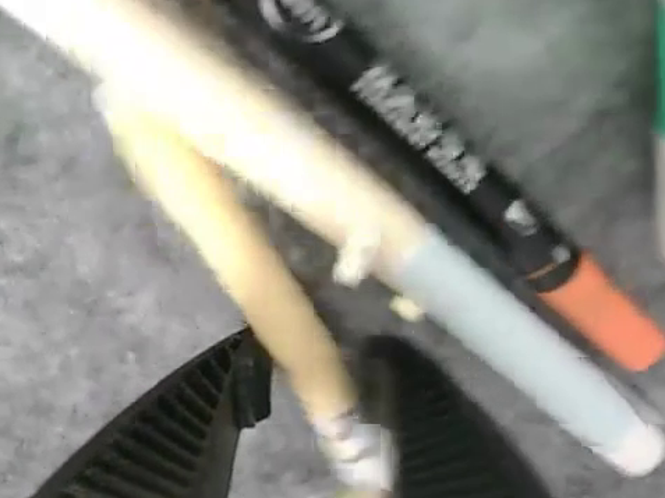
The depth of the black marker located at (411, 120) is 3.7 inches.
The depth of the white pen located at (215, 120) is 3.7 inches.
The depth of point (442, 23) is 3.7 inches.
The depth of the thin cream pencil located at (215, 218) is 4.1 inches.
The depth of point (82, 187) is 4.3 inches.
